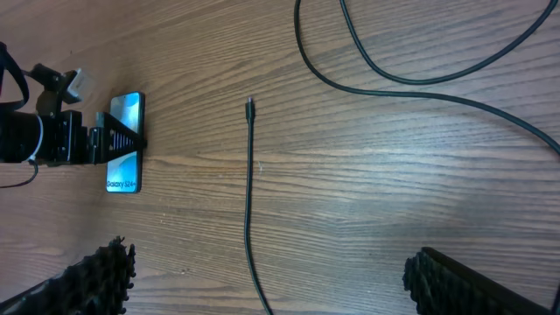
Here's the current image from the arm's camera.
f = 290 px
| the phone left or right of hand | left |
